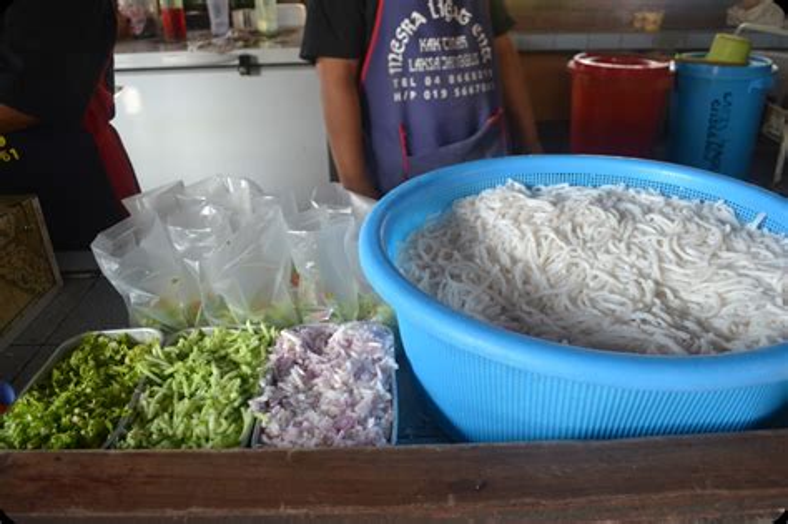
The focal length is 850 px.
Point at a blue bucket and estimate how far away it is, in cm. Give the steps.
Location: (719, 113)
Endpoints: (699, 167), (752, 57)
Apparent span = sqrt((752 - 699)**2 + (167 - 57)**2) = 122 px
Real span ~ 39.3 cm
Depth = focal length * real span / apparent span = 850 * 39.3 / 122 = 273.8 cm
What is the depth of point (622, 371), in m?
1.018
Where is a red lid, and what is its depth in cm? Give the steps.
Location: (619, 65)
Endpoints: (569, 62), (669, 67)
Apparent span = sqrt((669 - 569)**2 + (67 - 62)**2) = 100 px
Real span ~ 32.7 cm
Depth = focal length * real span / apparent span = 850 * 32.7 / 100 = 278.0 cm
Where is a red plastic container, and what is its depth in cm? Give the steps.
Location: (617, 103)
Endpoints: (599, 153), (635, 57)
Apparent span = sqrt((635 - 599)**2 + (153 - 57)**2) = 103 px
Real span ~ 33.9 cm
Depth = focal length * real span / apparent span = 850 * 33.9 / 103 = 279.8 cm
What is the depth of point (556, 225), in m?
1.291
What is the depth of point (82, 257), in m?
1.605
